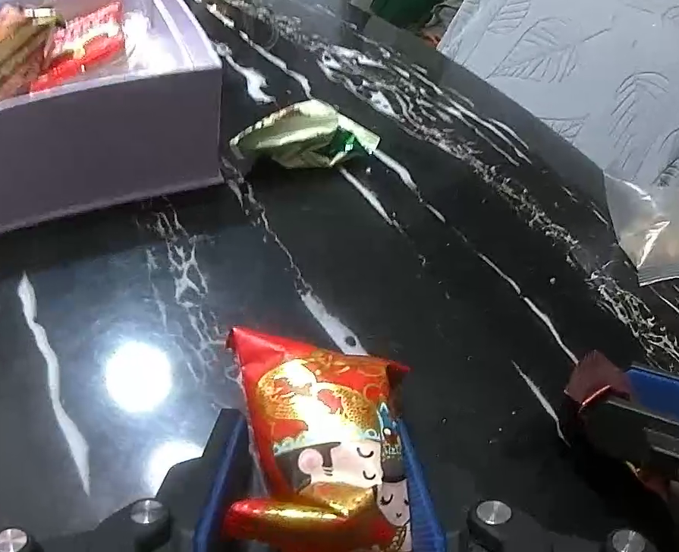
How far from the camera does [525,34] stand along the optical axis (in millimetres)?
532

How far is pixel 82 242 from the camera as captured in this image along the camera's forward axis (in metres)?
0.166

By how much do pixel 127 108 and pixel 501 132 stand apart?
240 millimetres

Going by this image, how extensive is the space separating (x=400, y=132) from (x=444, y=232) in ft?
0.285

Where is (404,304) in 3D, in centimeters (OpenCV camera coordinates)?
(2.5, 1.1, 17.5)

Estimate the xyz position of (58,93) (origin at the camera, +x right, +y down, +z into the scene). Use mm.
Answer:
(-100, -68, 137)

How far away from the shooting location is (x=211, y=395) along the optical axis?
13.6 cm

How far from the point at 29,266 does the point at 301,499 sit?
5.53 inches

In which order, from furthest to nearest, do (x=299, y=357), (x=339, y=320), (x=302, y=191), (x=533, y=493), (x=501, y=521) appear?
(x=302, y=191) → (x=339, y=320) → (x=533, y=493) → (x=299, y=357) → (x=501, y=521)

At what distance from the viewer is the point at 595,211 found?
0.842ft

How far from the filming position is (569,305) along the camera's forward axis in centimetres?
19.4

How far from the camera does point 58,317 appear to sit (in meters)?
0.142

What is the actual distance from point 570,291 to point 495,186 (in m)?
0.076

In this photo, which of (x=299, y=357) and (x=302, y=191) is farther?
(x=302, y=191)

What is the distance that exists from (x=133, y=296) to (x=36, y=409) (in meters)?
0.054

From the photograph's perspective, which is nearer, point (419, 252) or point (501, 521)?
point (501, 521)

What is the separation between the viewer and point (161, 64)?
257 millimetres

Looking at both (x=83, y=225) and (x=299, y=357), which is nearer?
(x=299, y=357)

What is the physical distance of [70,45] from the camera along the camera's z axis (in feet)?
0.723

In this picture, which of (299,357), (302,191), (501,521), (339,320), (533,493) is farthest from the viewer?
(302,191)

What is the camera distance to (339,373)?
0.109m

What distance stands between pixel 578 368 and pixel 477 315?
48 mm

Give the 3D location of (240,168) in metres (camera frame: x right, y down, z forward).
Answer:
(-0.047, -0.051, 0.214)
